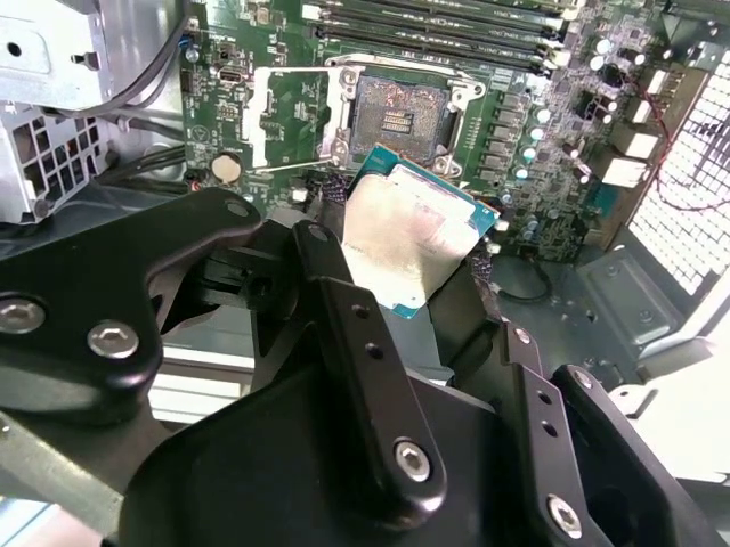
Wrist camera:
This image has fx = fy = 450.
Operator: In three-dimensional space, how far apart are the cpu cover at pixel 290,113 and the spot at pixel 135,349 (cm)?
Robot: 26.3
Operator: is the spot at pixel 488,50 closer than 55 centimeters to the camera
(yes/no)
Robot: yes
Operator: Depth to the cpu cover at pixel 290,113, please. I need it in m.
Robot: 0.300
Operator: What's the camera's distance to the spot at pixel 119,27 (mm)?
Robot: 285
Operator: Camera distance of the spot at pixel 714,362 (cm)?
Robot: 22.3
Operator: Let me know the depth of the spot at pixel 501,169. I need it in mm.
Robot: 317
